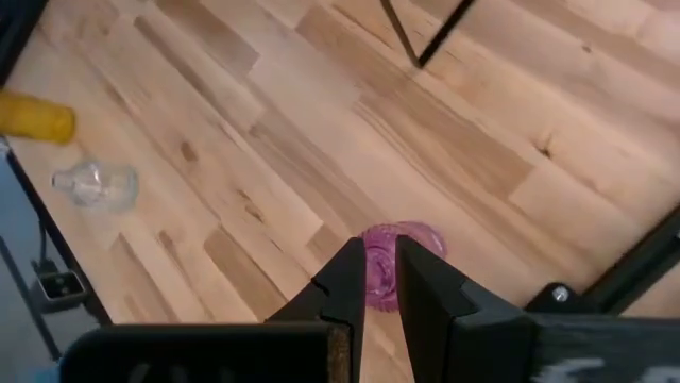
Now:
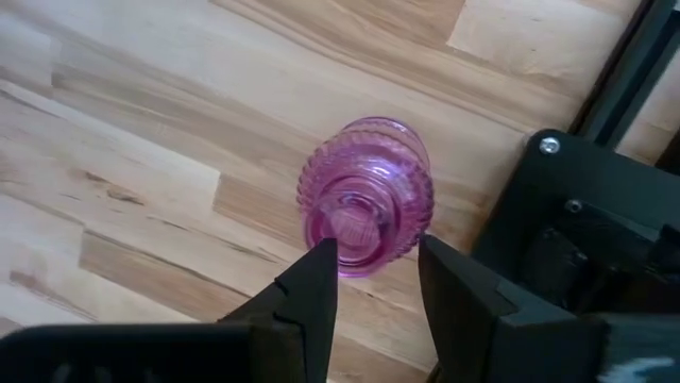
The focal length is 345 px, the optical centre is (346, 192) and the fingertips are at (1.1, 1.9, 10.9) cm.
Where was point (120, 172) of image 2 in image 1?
[260, 197]
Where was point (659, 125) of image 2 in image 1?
[658, 315]
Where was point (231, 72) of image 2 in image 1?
[357, 163]
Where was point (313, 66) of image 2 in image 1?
[412, 179]
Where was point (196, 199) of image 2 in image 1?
[298, 233]
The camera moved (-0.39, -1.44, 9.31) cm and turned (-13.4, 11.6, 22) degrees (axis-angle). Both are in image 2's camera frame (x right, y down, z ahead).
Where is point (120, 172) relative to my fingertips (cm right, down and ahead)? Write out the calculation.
Same point in image 1: (260, 197)
Lens distortion: small
Corrected for the turn = (260, 197) rotated by (13.4, -11.6, -22) degrees = (174, 164)
Shift in x = 174 - 120 = 54 px
Pixels from centre = 174 - 346 = -172 px
Depth = (focal length * move right - pixels from centre * move ahead) / shift = (345 * (-0.39) - (-172) * 9.31) / 54 = (-134.55 - (-1601.32)) / 54 = 1466.77 / 54 = 27.2 cm
Right of the camera ≈ -18.0 cm
Down from the camera ≈ -1.5 cm
From the fingertips = (right, down, depth) - fingertips = (-18.0, -1.5, 27.2) - (1.1, 1.9, 10.9) = (-19.1, -3.4, 16.3) cm
Is that point where the fingertips would close? no
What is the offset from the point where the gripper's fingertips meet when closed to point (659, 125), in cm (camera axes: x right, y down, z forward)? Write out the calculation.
Same point in image 1: (658, 315)
Lens distortion: small
Corrected for the turn = (658, 315) rotated by (13.4, -11.6, -22) degrees = (552, 128)
Shift in x = 552 - 659 = -107 px
Pixels from centre = 552 - 346 = 206 px
Depth = (focal length * move right - pixels from centre * move ahead) / shift = (345 * (-0.39) - 206 * 9.31) / (-107) = (-134.55 - 1917.86) / (-107) = -2052.41 / (-107) = 19.2 cm
Right of the camera ≈ 17.6 cm
Down from the camera ≈ -3.8 cm
From the fingertips = (right, down, depth) - fingertips = (17.6, -3.8, 19.2) - (1.1, 1.9, 10.9) = (16.5, -5.7, 8.3) cm
Is that point where the fingertips would close? no
